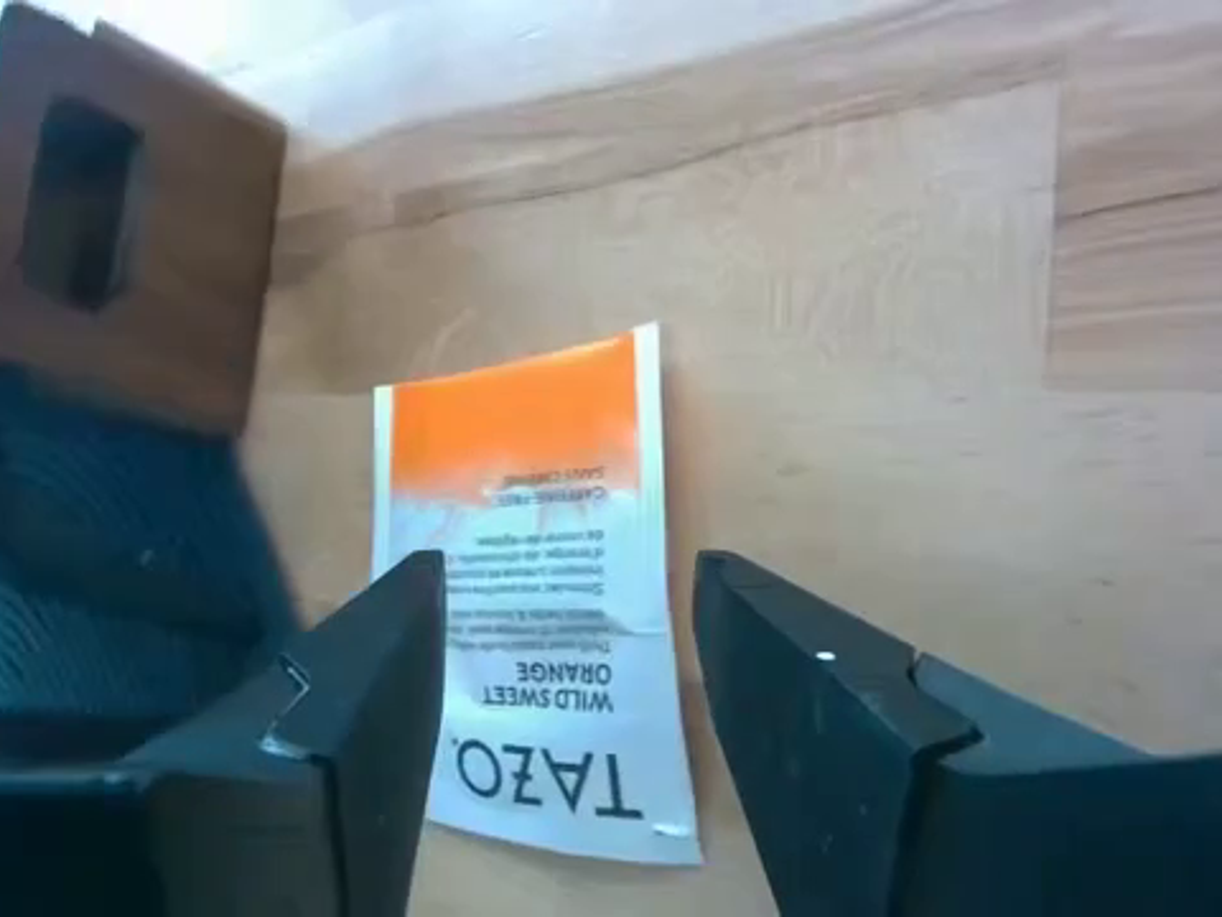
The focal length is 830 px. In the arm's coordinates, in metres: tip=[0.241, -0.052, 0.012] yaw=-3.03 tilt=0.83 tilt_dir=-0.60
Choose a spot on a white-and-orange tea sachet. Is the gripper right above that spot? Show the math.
White-and-orange tea sachet: at (538, 574)
Going straight down, the gripper lands at: (670, 596)
Gap right in the picture ≈ -0.025 m
Gap up in the picture ≈ 0.003 m
Picture right, in the arm's axes = (cos(yaw), sin(yaw)) = (cos(-3.03), sin(-3.03)) = (-0.994, -0.111)
Picture up, in the arm's axes = (-sin(yaw), cos(yaw)) = (0.111, -0.994)
Move = gap right × picture right + gap up × picture up = -0.025 × (-0.994, -0.111) + 0.003 × (0.111, -0.994) = (0.025, 0.000) m
Target = tip + move = (0.241, -0.052) + (0.025, 0.000) = (0.266, -0.052) m
Distance to move = √(0.025² + 0.000²) = 0.025 m
Lined up (within 0.02 m)? 0.025 ≥ 0.02, so no
